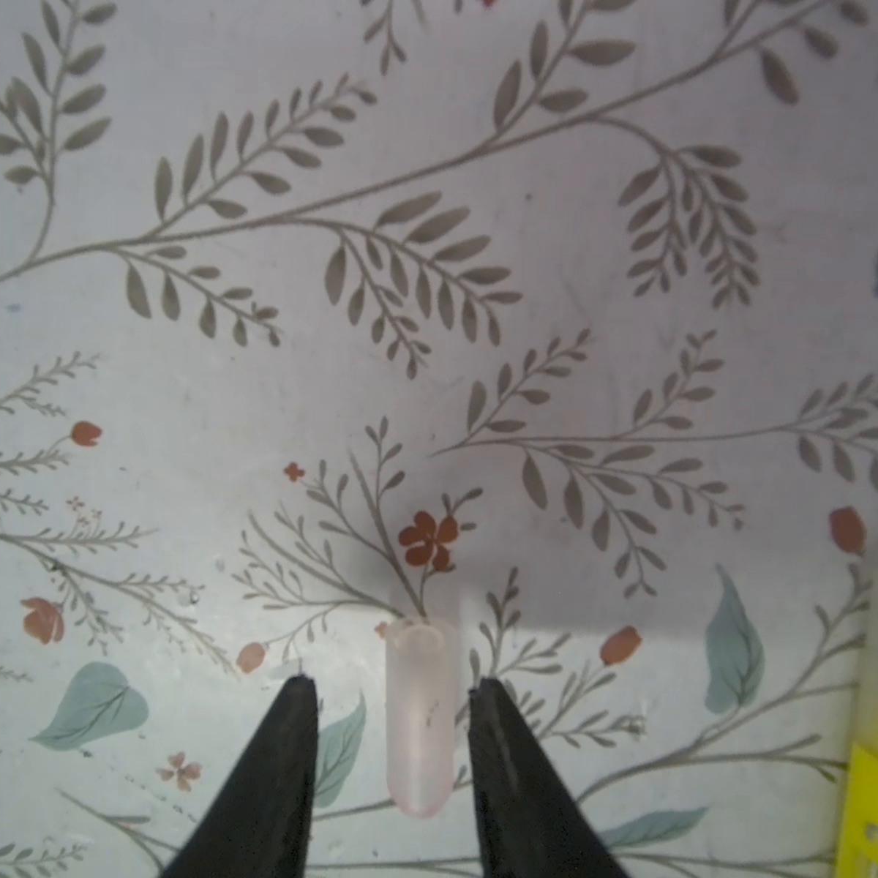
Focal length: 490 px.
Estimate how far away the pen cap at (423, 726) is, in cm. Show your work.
Real size ≈ 4.7 cm
Edge pixels: (421, 621), (425, 818)
Size in the image = √((425 − 421)² + (818 − 621)²) = 197 px
Depth = focal length × real size ÷ size in the image = 490 × 4.7 ÷ 197 = 11.7 cm
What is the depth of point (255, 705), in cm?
12.0
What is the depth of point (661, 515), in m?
0.10
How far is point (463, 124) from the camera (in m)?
0.09
